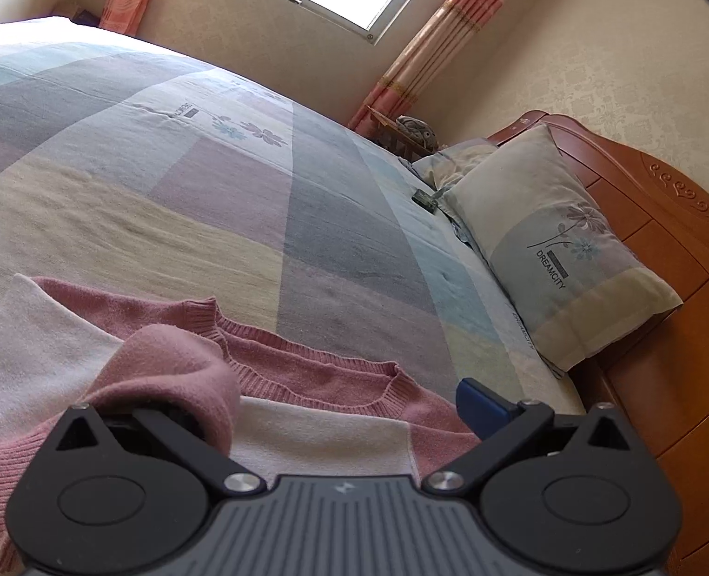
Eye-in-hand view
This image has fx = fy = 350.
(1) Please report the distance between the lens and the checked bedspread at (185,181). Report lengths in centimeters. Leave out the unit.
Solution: 38.3
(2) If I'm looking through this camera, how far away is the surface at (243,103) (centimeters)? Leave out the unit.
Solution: 78.4
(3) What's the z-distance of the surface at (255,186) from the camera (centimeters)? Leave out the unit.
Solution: 47.1
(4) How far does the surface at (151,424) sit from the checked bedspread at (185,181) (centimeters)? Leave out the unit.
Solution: 38.4
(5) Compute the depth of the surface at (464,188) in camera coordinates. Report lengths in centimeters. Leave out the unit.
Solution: 97.5
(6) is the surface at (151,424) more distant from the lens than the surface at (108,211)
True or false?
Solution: false
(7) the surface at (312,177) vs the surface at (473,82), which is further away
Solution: surface at (473,82)
